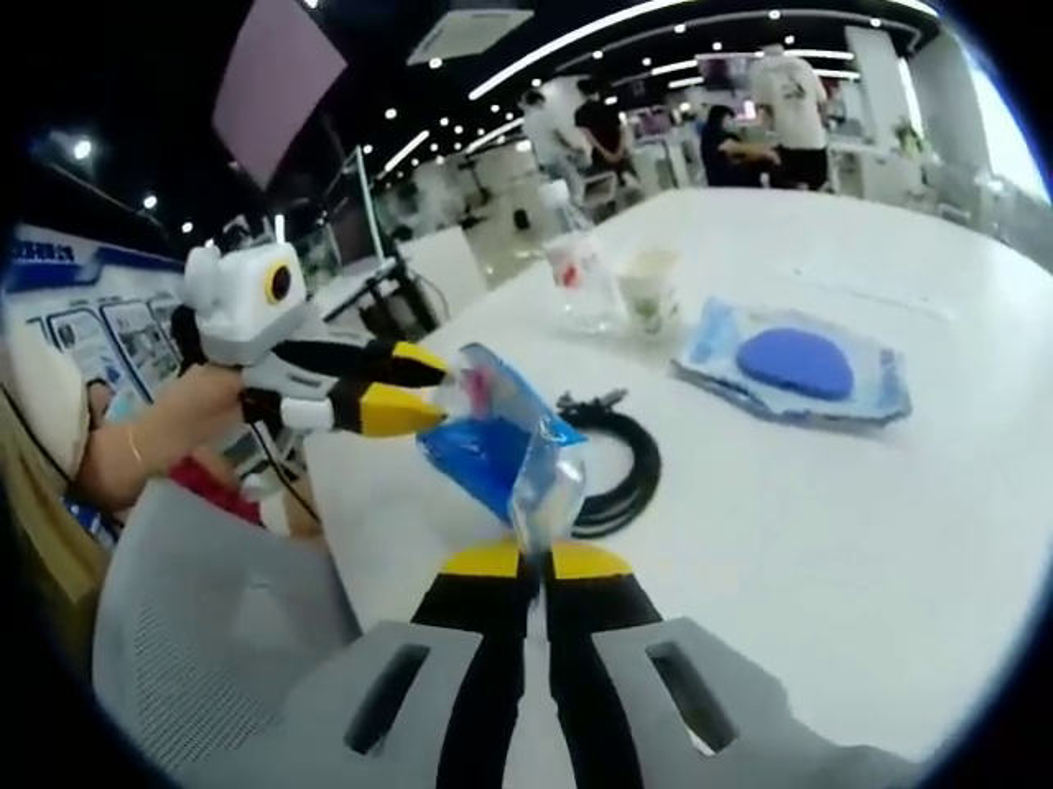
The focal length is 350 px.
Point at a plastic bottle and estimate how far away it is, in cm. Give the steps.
Position in the image: (583, 280)
Edges: (550, 265), (596, 251)
Apparent span = √((596 - 550)² + (265 - 251)²) = 48 px
True span ≈ 5.2 cm
Depth = focal length · true span / apparent span = 350 · 5.2 / 48 = 37.9 cm
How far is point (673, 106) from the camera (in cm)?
238.1
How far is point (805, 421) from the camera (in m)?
0.201
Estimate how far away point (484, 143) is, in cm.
406.5
